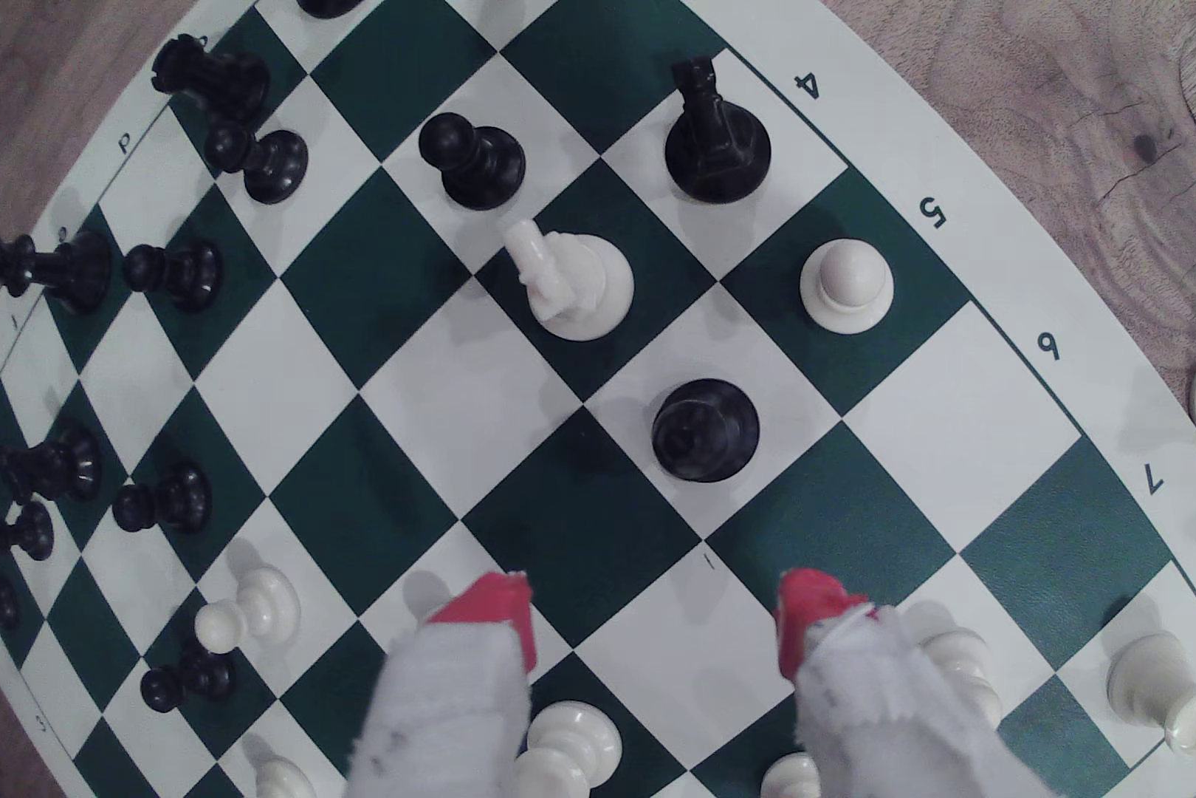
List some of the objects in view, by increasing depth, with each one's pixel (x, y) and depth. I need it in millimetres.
- black chess piece: [706, 430], 151 mm
- black chess piece: [717, 151], 155 mm
- white chess piece: [847, 287], 155 mm
- white chess piece: [579, 287], 165 mm
- white chess piece: [965, 659], 174 mm
- black chess piece: [481, 168], 177 mm
- black chess piece: [234, 87], 185 mm
- black chess piece: [273, 167], 187 mm
- white chess piece: [266, 606], 187 mm
- black chess piece: [191, 274], 190 mm
- black chess piece: [204, 674], 190 mm
- black chess piece: [181, 502], 191 mm

